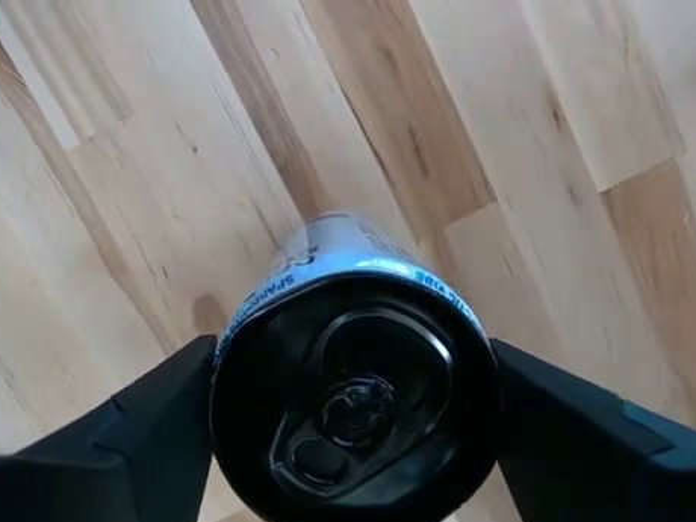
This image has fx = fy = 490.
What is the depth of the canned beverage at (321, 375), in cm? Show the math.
Actual span ≈ 5.7 cm
Edge pixels: (236, 311), (474, 489)
Span in pixels = √((474 − 236)² + (489 − 311)²) = 297 px
Distance from the camera = focal length × actual span ÷ span in pixels = 490 × 5.7 ÷ 297 = 9.4 cm
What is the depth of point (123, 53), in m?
0.231
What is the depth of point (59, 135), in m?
0.239
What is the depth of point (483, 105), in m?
0.230
